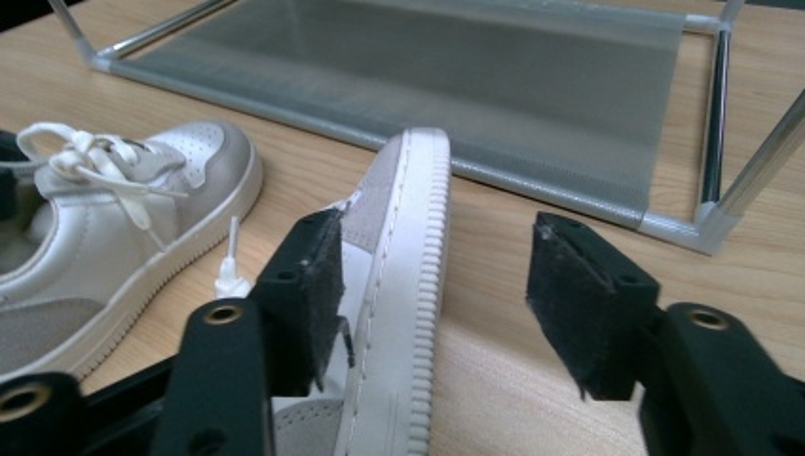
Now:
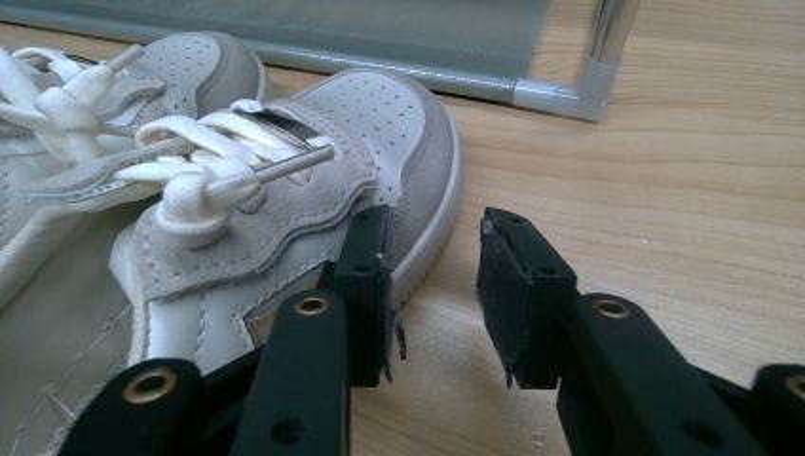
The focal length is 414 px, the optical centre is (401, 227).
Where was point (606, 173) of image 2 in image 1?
[724, 302]
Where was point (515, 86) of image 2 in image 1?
[643, 217]
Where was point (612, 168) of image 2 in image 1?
[729, 298]
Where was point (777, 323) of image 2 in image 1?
out of view
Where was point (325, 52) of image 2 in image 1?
[473, 162]
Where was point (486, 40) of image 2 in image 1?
[608, 169]
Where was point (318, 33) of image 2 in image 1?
[461, 142]
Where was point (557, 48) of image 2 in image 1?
[669, 183]
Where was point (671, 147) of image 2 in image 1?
[779, 286]
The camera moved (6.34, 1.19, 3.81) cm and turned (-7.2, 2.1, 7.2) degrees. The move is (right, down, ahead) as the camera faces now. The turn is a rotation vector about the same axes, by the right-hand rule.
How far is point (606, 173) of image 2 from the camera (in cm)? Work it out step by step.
Match in image 1: (724, 302)
Lens distortion: small
With the camera's turn undone = (724, 302) rotated by (7.2, -2.1, -7.2) degrees = (701, 210)
Disparity in x = 701 - 606 = 95 px
Pixels from centre = 701 - 401 = 300 px
Depth = (focal length * move right - pixels from centre * move ahead) / disparity = (414 * 6.34 - 300 * 3.81) / 95 = (2624.76 - 1143) / 95 = 1481.76 / 95 = 15.6 cm
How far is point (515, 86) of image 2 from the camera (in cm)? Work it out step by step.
Match in image 1: (643, 217)
Lens distortion: small
With the camera's turn undone = (643, 217) rotated by (7.2, -2.1, -7.2) degrees = (620, 136)
Disparity in x = 620 - 515 = 105 px
Pixels from centre = 620 - 401 = 219 px
Depth = (focal length * move right - pixels from centre * move ahead) / disparity = (414 * 6.34 - 219 * 3.81) / 105 = (2624.76 - 834.39) / 105 = 1790.37 / 105 = 17.1 cm
